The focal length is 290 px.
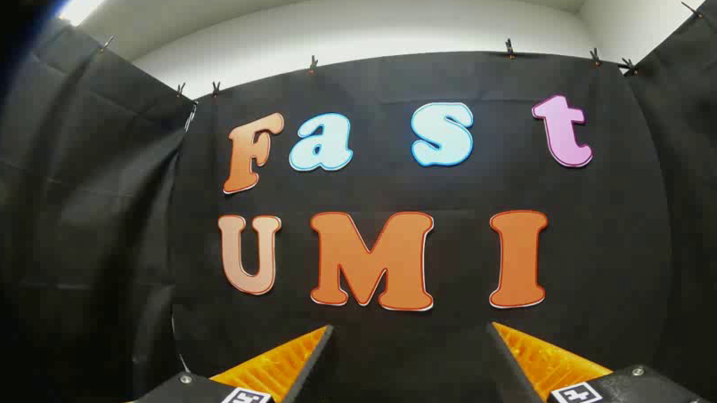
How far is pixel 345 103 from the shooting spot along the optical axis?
1.081 m

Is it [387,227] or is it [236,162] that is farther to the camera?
[236,162]

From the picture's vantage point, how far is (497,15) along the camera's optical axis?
1.218 m

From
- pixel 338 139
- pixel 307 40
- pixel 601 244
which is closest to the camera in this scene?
pixel 601 244

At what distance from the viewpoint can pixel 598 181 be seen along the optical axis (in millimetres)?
732

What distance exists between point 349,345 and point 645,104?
166.4 cm

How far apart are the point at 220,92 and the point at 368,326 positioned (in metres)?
1.464

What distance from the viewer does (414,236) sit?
0.839 meters

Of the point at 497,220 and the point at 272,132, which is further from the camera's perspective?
the point at 272,132

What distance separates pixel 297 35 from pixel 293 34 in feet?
0.141

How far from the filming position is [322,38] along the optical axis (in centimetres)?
138.1

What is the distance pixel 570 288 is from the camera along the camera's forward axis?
66.6cm

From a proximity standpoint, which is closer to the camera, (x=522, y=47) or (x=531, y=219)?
(x=531, y=219)

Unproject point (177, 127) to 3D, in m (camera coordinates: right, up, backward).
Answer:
(-0.991, 0.448, -1.310)

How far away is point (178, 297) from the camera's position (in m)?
1.081

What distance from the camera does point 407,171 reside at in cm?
91.6

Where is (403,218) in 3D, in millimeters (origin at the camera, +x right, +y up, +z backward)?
(132, -58, -863)

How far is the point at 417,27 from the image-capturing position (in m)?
1.272

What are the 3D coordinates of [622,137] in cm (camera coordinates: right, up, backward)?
(97.3, 29.8, -74.4)

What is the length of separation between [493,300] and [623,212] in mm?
573

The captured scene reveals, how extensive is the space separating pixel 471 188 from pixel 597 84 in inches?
33.09

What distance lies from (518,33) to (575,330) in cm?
161.4

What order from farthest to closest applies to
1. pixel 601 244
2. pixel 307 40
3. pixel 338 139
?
pixel 307 40 > pixel 338 139 > pixel 601 244
